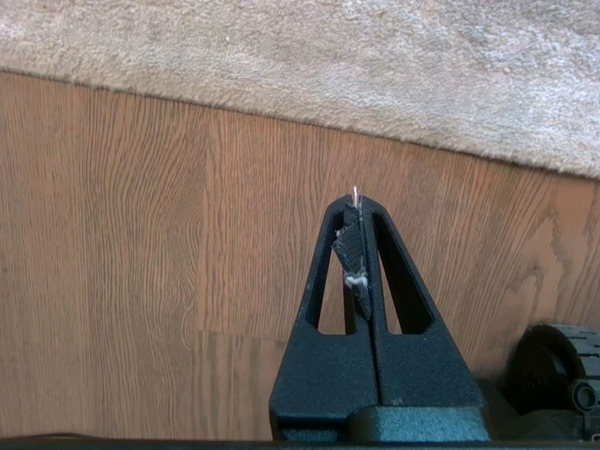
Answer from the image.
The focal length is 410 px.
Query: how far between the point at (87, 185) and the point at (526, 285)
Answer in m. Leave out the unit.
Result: 0.539
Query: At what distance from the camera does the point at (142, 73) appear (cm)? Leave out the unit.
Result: 40.9
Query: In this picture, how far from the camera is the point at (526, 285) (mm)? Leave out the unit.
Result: 501
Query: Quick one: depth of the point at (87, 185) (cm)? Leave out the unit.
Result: 46.4
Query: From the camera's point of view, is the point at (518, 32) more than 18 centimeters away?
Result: Yes
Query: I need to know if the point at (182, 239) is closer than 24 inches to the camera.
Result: Yes
